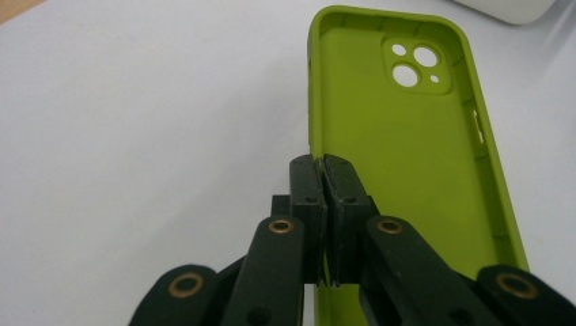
1. distance camera the case seen at column 408, row 148
Measure in inches.
4.3 in
2. How far off is the spot at pixel column 169, row 235 from whoever took this picture? Measure in inches.
6.8 in
3. Given the spot at pixel column 18, row 311 and the spot at pixel column 306, row 57, return the one farther from the camera.
The spot at pixel column 306, row 57
4. the spot at pixel column 544, row 215 further than 4 in from cam
Reply YES or NO.
YES
5. The spot at pixel column 252, row 124 closer than 20 in to the lens? Reply YES or NO.
YES
6. Need depth of the spot at pixel column 523, row 146 from the camera. Measure in inches.
7.6 in
7. More than 20 in between the camera and the spot at pixel column 30, row 46? Reply YES or NO.
NO
